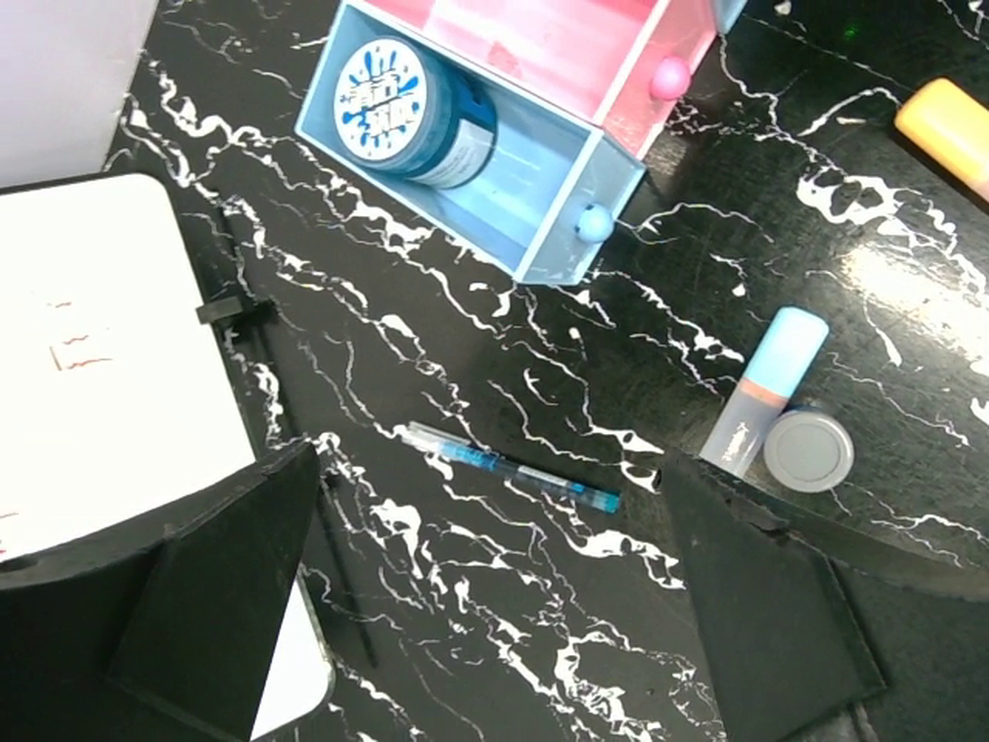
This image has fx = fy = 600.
the thin blue pen left/right from fingers - Right 1.0 cm.
end effector lateral offset to the grey marker - Right 12.9 cm.
measured fingertip distance to the round grey cap - 15.5 cm.
fingers to the blue round bottle forward along the tool axis - 21.1 cm.
L/R offset from the fingertips to the blue round bottle - Left 4.2 cm.
